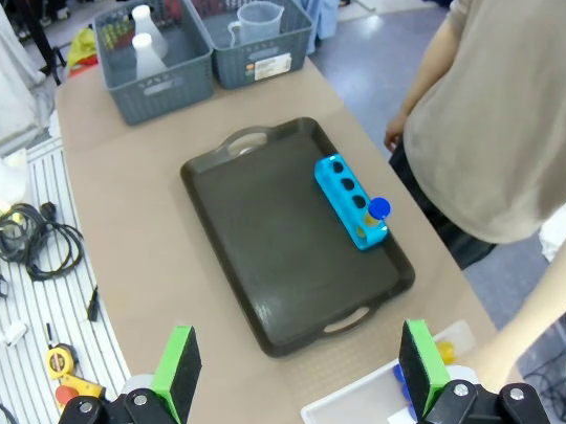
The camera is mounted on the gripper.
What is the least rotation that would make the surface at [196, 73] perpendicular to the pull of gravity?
84 deg
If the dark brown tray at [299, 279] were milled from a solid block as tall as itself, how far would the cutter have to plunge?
22 mm
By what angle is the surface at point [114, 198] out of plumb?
90 deg
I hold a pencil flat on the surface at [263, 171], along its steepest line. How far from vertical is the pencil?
90 deg
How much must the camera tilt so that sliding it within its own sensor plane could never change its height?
26 deg
